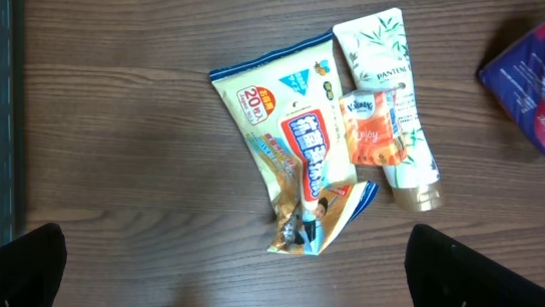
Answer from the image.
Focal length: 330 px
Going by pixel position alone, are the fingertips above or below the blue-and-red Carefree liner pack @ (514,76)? Below.
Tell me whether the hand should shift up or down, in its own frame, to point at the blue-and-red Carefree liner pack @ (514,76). Down.
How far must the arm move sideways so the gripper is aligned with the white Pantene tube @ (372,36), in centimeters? Right 15.1 cm.
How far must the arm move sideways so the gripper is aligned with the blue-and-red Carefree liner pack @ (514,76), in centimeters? Right 28.4 cm.
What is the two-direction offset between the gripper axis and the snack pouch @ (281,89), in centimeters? Right 5.2 cm; down 3.7 cm.
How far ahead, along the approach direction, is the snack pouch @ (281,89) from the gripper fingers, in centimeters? Roughly 23.7 cm.
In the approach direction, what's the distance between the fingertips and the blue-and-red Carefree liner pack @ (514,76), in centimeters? Roughly 24.0 cm.
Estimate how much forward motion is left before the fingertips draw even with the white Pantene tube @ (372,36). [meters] Roughly 0.280 m.
